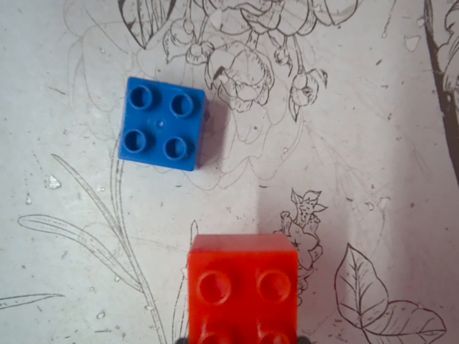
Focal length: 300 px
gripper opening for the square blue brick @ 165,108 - 31 millimeters
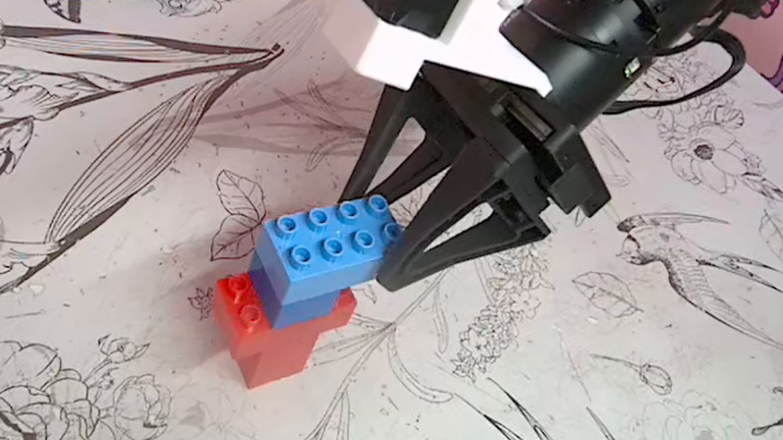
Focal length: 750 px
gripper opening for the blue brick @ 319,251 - 37 millimeters
